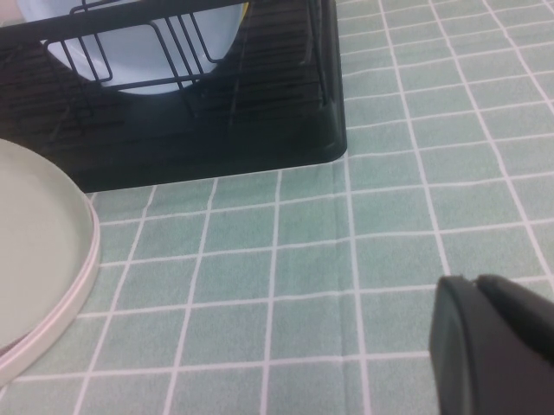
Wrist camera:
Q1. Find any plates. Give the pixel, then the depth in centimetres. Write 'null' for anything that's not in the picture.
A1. (29, 252), 33.3 cm

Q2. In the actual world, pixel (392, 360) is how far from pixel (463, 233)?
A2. Looks like 9.0 cm.

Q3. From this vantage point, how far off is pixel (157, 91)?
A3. About 44.5 cm.

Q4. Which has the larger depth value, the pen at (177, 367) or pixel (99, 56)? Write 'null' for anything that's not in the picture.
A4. null

